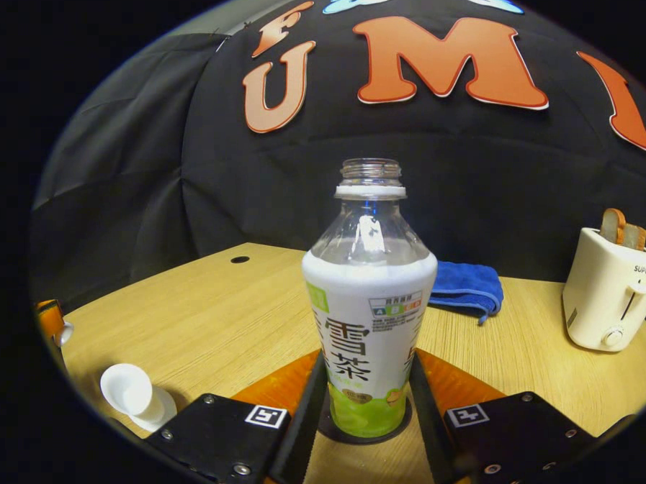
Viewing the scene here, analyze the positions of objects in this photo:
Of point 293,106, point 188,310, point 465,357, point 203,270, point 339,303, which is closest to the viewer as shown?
point 339,303

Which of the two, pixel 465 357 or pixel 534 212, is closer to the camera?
pixel 465 357

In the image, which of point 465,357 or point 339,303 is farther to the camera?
point 465,357

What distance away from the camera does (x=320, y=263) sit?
8.1 cm

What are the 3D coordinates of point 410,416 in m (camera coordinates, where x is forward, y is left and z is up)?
(0.126, -0.062, -0.163)

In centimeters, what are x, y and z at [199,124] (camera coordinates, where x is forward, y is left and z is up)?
(65.6, 48.3, 49.0)

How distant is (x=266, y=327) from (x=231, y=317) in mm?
71

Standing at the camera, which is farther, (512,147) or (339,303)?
(512,147)

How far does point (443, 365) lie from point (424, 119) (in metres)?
0.392

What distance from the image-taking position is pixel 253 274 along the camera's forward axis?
1.592 ft

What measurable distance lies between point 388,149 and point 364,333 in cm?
38.4

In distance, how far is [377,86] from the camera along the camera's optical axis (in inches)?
12.79

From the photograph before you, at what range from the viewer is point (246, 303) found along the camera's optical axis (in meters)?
0.365

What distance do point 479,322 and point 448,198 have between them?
235 mm

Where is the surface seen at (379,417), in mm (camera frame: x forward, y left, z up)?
(96, -27, -120)

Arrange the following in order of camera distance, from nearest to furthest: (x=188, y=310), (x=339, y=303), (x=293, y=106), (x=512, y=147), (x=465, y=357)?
(x=339, y=303) → (x=465, y=357) → (x=512, y=147) → (x=188, y=310) → (x=293, y=106)

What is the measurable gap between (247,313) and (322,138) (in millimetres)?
400

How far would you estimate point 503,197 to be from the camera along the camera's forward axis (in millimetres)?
281

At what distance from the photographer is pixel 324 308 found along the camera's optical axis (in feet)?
0.263

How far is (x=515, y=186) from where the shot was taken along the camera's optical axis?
262 mm

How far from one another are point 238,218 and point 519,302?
28.54 inches

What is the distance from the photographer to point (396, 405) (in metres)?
0.098

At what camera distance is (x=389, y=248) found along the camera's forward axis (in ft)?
0.252
